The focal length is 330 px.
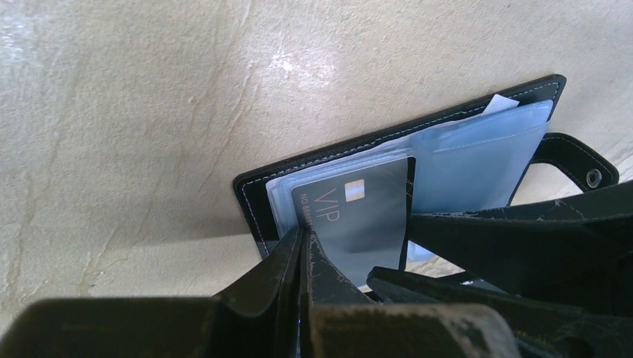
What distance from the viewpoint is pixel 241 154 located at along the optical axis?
0.118 metres

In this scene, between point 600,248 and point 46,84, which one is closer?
point 46,84

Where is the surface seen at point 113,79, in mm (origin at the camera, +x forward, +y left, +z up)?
(87, 54, 27)

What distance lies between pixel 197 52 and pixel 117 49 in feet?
0.063

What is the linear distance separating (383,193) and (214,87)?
8.8 centimetres

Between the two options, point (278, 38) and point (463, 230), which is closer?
point (278, 38)

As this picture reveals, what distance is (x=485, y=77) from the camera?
137 mm

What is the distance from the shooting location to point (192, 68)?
0.305 feet

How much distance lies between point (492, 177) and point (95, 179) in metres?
0.177

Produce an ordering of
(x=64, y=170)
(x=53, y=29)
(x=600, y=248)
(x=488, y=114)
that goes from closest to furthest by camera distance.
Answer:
(x=53, y=29)
(x=64, y=170)
(x=600, y=248)
(x=488, y=114)

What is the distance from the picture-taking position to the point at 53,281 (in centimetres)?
12.3

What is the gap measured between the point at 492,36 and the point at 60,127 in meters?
0.148

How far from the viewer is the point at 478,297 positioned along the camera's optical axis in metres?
0.120

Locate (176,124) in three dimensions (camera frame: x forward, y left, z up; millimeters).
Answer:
(102, 44, 17)

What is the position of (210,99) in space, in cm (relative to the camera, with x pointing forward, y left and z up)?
(10.0, 3.3, 2.4)

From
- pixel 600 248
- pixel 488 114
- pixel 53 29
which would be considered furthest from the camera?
pixel 488 114

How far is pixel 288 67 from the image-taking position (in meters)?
0.103

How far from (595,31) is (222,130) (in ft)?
0.548

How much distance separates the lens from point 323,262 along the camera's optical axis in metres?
0.100

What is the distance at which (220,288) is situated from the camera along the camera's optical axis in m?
0.164

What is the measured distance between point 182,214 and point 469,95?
12.9 cm

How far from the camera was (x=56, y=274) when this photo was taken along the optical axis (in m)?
0.122

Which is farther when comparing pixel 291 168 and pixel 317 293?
pixel 291 168
